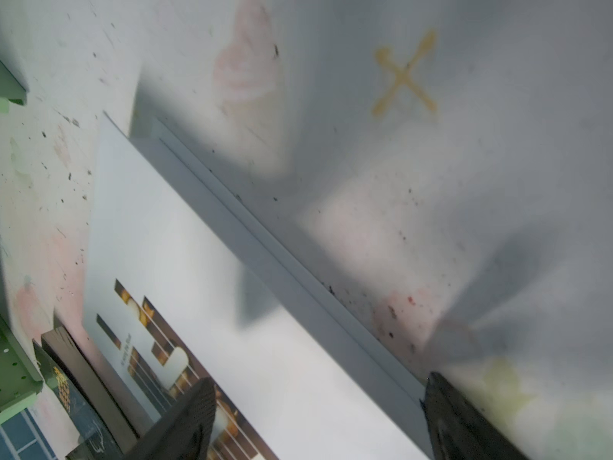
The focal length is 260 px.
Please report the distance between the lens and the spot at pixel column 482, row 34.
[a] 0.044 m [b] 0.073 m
[b]

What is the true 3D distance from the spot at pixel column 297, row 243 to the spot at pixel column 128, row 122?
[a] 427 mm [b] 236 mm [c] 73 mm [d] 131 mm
[d]

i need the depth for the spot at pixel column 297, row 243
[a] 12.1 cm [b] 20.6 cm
[a]

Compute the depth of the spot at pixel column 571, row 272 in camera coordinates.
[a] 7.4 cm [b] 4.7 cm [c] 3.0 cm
[a]

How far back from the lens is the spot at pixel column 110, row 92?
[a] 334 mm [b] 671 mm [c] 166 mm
[c]

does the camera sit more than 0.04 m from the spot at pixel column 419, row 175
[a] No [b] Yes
[b]

